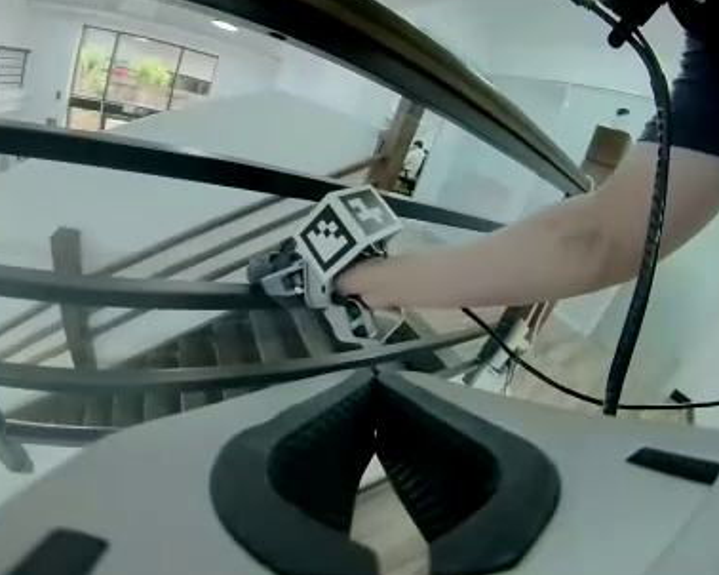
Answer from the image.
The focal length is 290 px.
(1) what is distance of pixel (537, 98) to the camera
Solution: 2.46 m.
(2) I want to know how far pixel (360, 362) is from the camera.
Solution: 0.63 m.
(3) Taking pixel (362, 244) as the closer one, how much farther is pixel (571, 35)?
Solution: 1.64 m.
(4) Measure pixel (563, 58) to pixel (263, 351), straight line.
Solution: 4.01 m.
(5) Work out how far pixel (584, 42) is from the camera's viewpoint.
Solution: 1.83 m.
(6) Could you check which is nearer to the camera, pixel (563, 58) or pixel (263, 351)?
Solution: Pixel (263, 351).
